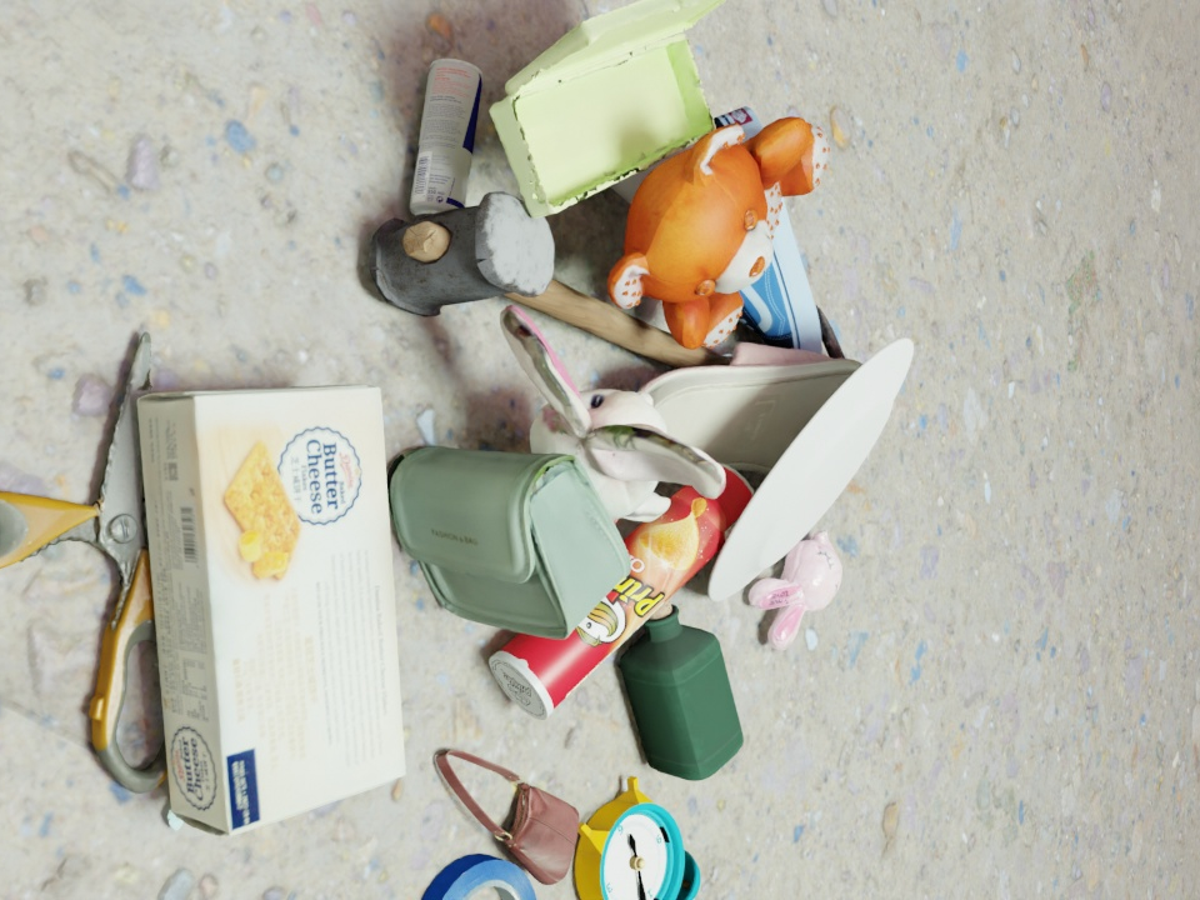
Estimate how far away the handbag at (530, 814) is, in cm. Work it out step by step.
Edge pixels: (437, 750), (573, 858)
Real size across the line of sight: about 11.0 cm
Size in pixels = sqrt((573 - 437)^2 + (858 - 750)^2) = 174 px
Focal length: about 1150 px
Depth = focal length * real size / size in pixels = 1150 * 11.0 / 174 = 72.7 cm
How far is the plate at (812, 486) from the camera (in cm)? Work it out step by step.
Edge pixels: (913, 344), (712, 599)
Real size across the line of sight: about 24.3 cm
Size in pixels = sqrt((913 - 712)^2 + (599 - 344)^2) = 325 px
Depth = focal length * real size / size in pixels = 1150 * 24.3 / 325 = 86.0 cm
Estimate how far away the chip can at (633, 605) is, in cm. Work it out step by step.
Edge pixels: (506, 697), (746, 484)
Real size across the line of sight: about 21.5 cm
Size in pixels = sqrt((746 - 506)^2 + (697 - 484)^2) = 321 px
Depth = focal length * real size / size in pixels = 1150 * 21.5 / 321 = 77.0 cm
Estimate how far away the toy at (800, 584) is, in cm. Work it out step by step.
Edge pixels: (765, 639), (842, 568)
Real size across the line of sight: about 8.7 cm
Size in pixels = sqrt((842 - 765)^2 + (639 - 568)^2) = 105 px
Depth = focal length * real size / size in pixels = 1150 * 8.7 / 105 = 95.3 cm
